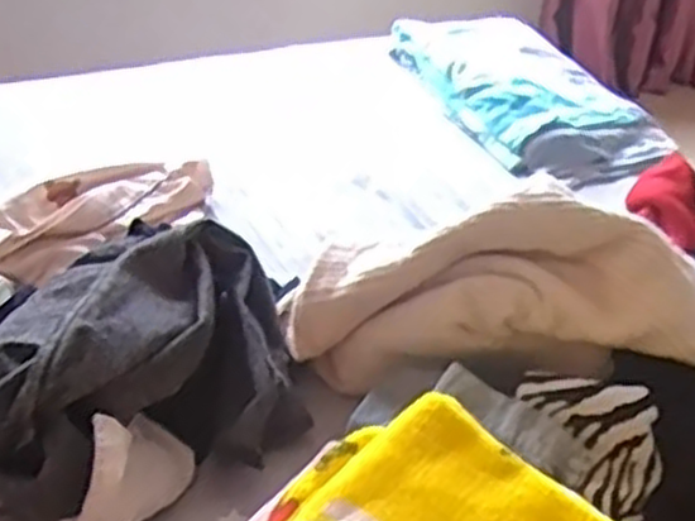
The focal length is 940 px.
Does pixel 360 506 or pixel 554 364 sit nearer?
pixel 360 506

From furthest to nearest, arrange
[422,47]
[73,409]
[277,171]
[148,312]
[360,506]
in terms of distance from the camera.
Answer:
[422,47] → [277,171] → [148,312] → [73,409] → [360,506]

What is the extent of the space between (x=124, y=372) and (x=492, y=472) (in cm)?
32.2

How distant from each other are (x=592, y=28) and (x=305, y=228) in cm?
176.8

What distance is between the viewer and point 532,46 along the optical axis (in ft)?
5.814

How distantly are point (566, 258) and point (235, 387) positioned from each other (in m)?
0.367

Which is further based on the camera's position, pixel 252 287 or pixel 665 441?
pixel 252 287

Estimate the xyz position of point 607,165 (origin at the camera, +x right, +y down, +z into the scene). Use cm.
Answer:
(37.8, -13.9, 142.0)

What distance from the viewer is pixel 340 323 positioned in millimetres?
932

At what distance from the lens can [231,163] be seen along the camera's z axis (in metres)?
1.311

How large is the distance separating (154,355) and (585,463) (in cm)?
36.7

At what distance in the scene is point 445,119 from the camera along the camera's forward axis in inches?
60.48

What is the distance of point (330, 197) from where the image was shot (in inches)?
50.99

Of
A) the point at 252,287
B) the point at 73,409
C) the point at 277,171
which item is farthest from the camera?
the point at 277,171

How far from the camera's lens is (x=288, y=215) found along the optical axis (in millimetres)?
1257

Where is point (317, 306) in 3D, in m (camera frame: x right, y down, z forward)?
(-0.029, 0.045, 0.924)

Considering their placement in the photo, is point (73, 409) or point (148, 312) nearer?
point (73, 409)

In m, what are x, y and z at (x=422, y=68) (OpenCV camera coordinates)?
(0.127, -0.328, 1.644)

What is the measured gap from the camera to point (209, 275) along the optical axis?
918 mm

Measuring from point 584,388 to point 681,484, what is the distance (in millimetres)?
126

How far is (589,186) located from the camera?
140.3 cm

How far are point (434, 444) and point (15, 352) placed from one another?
352mm

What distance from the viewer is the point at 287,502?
65.8 cm
